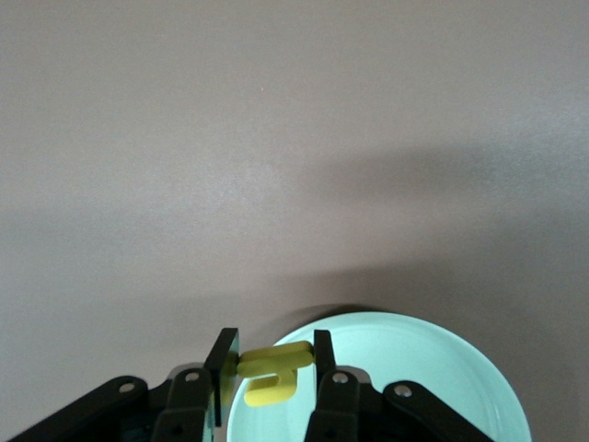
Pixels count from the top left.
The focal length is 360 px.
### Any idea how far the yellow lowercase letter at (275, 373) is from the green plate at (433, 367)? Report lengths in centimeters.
14.8 cm

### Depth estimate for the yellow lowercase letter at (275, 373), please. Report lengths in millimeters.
146 mm

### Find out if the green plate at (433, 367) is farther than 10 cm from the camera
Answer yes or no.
yes

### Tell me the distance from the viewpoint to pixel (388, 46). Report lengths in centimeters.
23.3 cm

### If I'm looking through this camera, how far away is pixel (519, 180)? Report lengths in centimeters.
23.3 cm

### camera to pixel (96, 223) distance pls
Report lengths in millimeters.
267 mm

